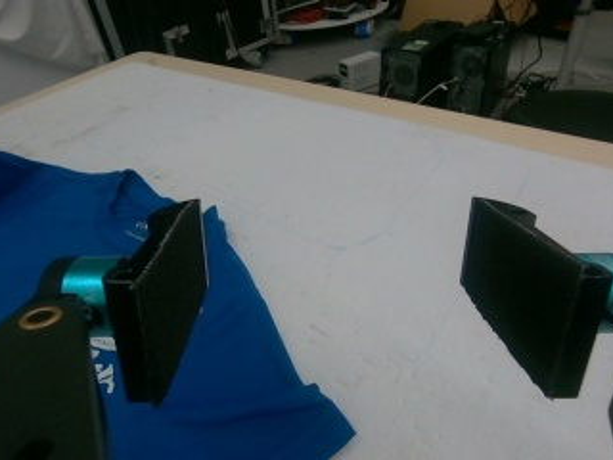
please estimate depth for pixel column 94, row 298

74 mm.

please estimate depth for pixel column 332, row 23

2596 mm.

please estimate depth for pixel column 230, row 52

2313 mm.

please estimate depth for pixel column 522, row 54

2025 mm.

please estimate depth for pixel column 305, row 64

2438 mm.

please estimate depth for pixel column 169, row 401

227 mm.

